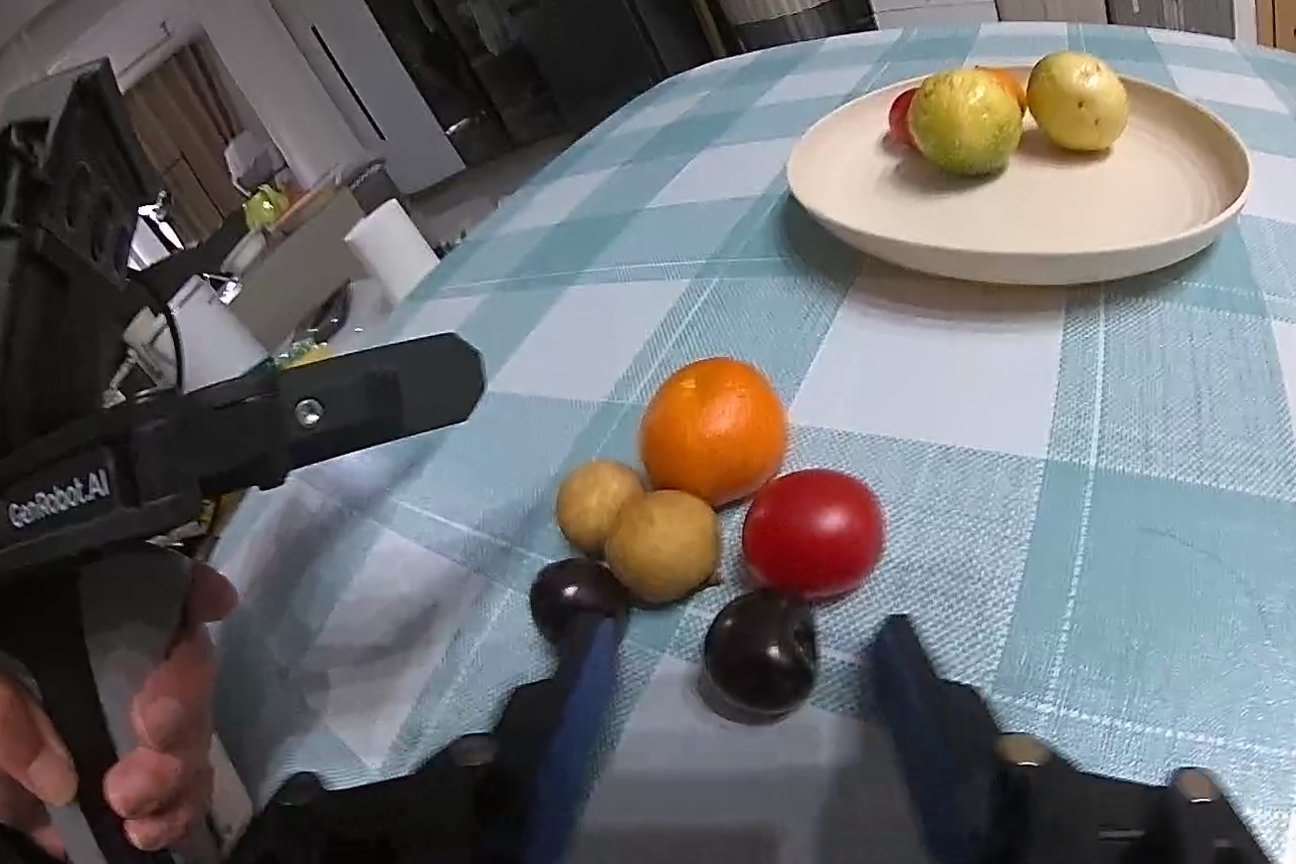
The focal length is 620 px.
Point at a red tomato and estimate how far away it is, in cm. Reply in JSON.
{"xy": [815, 528], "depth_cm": 12.7}
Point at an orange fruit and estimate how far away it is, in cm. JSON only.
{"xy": [715, 423], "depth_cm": 15.0}
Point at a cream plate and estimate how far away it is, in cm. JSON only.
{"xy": [1056, 219], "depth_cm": 19.6}
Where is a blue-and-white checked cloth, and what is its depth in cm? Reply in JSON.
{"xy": [1201, 509], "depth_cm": 11.9}
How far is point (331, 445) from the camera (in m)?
0.099
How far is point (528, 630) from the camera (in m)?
0.168
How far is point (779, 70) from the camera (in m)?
0.443
